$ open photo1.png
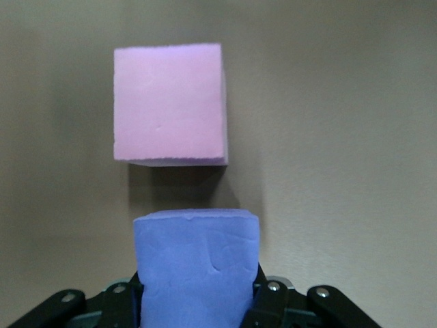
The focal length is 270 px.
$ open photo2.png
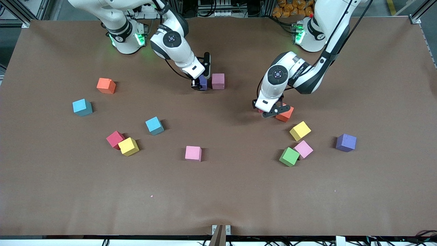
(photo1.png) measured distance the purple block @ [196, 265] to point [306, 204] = 0.10 m
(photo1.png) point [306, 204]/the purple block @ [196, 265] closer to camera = The purple block @ [196, 265]
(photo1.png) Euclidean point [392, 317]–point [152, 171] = 0.19 m
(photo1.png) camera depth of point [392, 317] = 0.18 m
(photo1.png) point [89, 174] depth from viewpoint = 0.20 m
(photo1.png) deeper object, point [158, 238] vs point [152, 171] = Point [152, 171]
